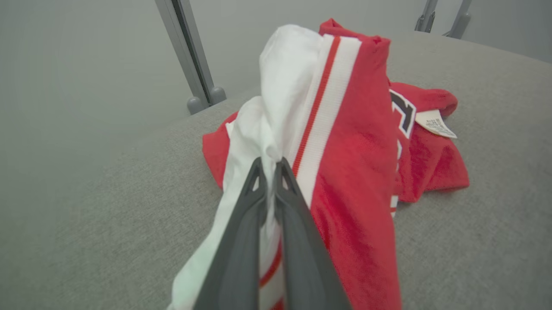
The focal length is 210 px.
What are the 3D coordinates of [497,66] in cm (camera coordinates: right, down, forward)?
(33.5, -12.5, 30.1)

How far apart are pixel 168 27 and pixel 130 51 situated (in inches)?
3.50

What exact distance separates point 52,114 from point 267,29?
49.4 centimetres

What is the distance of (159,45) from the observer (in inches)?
16.67

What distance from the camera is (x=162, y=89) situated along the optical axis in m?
0.472

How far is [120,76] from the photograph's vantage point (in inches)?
16.33

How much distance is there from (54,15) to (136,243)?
0.417 m

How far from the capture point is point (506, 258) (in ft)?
0.409

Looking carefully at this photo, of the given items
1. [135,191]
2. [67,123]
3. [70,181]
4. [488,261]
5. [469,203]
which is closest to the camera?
[488,261]

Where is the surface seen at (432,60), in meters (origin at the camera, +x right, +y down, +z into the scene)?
(0.251, -0.141, 0.329)

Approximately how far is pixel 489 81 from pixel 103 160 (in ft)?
1.682

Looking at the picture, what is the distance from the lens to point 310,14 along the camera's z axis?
56.3cm

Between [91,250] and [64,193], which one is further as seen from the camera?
[64,193]

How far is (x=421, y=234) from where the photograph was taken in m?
0.141

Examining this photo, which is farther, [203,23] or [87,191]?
[203,23]

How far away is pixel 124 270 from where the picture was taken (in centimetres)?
14.5

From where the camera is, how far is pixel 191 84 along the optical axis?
500 millimetres

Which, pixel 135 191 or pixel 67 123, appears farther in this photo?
pixel 67 123

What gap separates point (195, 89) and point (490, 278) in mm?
557

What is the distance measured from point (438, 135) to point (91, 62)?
541 mm

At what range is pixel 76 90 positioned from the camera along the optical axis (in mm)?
387

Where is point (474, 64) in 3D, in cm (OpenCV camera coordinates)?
(30.3, -12.8, 30.8)

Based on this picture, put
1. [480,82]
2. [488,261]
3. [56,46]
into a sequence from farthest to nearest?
[56,46] → [480,82] → [488,261]
